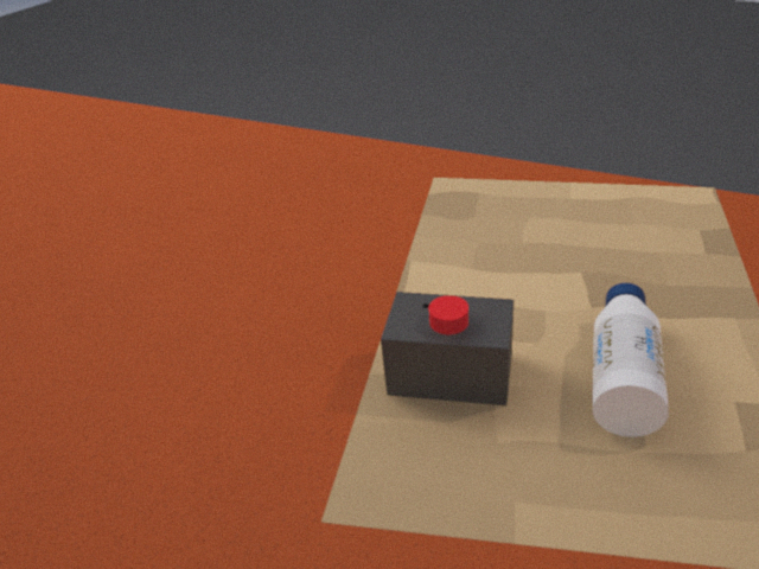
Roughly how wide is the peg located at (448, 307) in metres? about 0.027 meters
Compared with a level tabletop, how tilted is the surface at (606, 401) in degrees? about 90 degrees
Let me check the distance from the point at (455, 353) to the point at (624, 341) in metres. about 0.113 meters
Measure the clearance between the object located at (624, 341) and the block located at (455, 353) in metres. about 0.057 meters
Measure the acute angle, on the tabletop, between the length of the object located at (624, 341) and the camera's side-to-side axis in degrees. about 75 degrees
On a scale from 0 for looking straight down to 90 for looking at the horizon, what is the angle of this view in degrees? about 54 degrees
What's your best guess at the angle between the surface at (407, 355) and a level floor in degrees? about 90 degrees
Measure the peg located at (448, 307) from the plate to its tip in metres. about 0.013 meters
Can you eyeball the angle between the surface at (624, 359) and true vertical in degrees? about 75 degrees
